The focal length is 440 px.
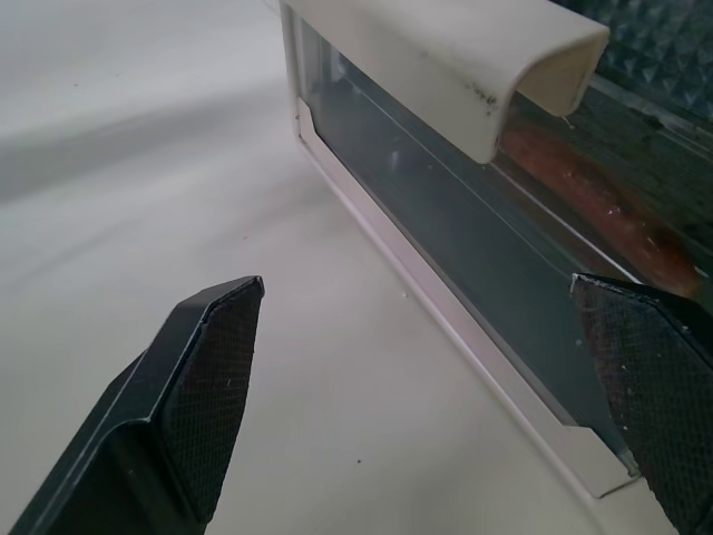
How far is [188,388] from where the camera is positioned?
2.53 inches

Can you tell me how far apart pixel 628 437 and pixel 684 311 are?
2.5 centimetres

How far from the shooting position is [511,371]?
0.651 feet

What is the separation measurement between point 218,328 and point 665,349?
0.07 meters

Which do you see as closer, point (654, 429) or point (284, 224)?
point (654, 429)

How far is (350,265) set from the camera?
26.8 cm

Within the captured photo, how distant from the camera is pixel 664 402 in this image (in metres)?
0.07

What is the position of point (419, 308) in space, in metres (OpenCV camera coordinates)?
(0.038, 0.022, 0.246)

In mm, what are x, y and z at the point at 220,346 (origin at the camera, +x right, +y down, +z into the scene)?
(-23, 13, 76)

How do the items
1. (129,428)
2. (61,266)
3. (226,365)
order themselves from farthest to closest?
(61,266) → (226,365) → (129,428)

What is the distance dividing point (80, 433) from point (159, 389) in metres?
0.01

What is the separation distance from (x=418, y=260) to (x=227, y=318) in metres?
0.17

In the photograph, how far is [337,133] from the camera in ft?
0.89

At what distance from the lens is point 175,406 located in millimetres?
61

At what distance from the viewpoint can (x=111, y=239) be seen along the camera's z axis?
279 millimetres

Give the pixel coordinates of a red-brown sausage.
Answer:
(585,190)

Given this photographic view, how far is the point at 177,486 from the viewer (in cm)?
6.2

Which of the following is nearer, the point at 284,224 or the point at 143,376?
the point at 143,376
